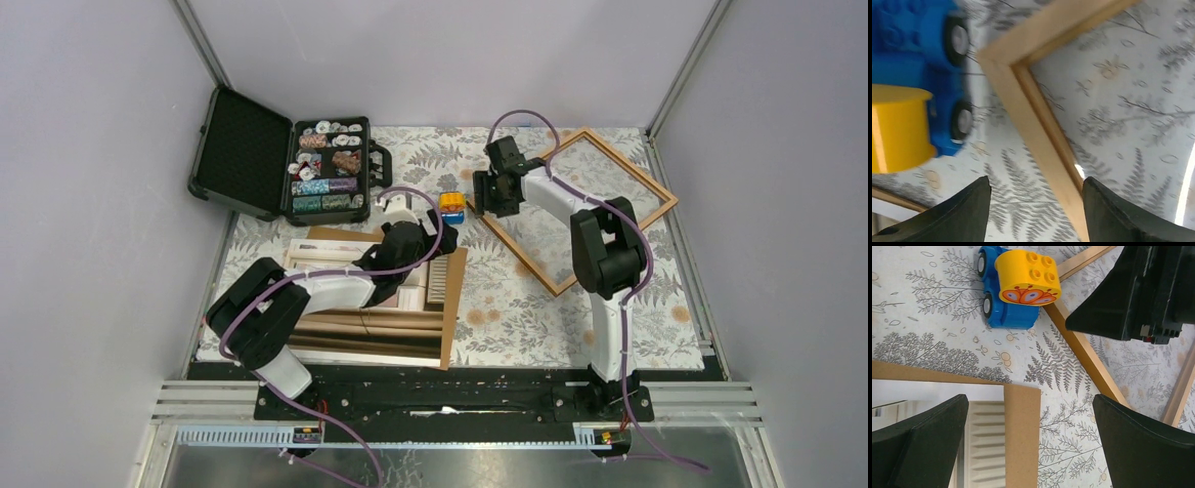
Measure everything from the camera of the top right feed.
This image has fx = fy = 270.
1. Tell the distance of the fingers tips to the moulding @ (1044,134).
I'd put it at 27 mm.
